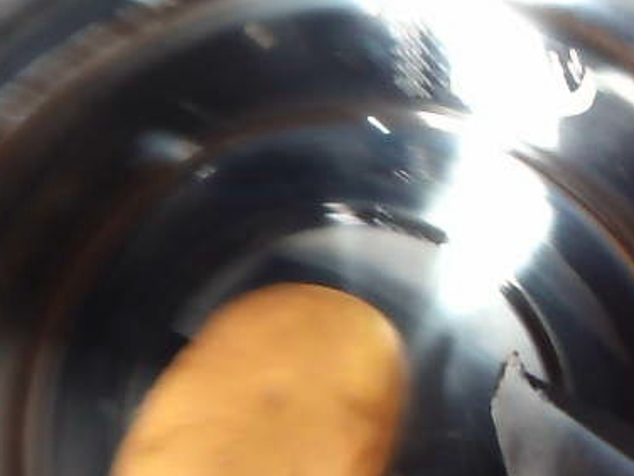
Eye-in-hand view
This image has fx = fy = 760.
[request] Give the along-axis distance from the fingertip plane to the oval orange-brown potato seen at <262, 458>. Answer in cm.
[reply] 2.2 centimetres
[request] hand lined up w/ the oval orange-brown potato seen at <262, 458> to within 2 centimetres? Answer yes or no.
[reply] no
